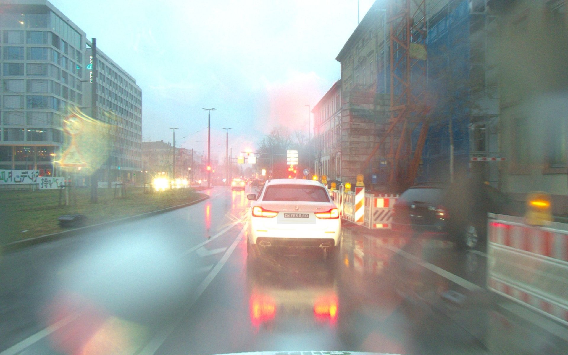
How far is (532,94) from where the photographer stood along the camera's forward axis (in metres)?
18.3

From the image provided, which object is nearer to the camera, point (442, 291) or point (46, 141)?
point (442, 291)

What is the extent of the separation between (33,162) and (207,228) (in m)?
6.78

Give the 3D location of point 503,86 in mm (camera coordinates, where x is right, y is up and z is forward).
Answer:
(9186, 3588, 20424)

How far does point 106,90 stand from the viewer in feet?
41.9

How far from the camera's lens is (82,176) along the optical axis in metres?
12.7

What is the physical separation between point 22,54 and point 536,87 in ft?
56.3

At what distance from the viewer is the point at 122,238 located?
42.8 ft

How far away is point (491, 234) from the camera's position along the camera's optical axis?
600 centimetres

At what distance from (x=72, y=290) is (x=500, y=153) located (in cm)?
1677

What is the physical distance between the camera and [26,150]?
40.4ft

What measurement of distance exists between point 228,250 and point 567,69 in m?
14.1

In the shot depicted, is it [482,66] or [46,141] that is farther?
[482,66]

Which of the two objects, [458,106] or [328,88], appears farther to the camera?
[458,106]

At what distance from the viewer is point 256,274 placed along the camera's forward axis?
807 centimetres

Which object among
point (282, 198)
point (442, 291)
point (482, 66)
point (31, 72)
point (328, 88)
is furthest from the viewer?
point (482, 66)

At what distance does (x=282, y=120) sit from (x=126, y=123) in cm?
6379

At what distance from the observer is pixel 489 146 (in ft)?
64.8

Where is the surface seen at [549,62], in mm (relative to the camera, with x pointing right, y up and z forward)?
(9507, 3894, 17380)

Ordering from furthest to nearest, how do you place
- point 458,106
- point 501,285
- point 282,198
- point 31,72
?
point 458,106, point 31,72, point 282,198, point 501,285

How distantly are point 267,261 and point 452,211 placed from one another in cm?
473

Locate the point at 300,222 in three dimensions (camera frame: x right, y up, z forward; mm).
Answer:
(197, -785, 8247)

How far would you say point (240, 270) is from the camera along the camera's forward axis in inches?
316
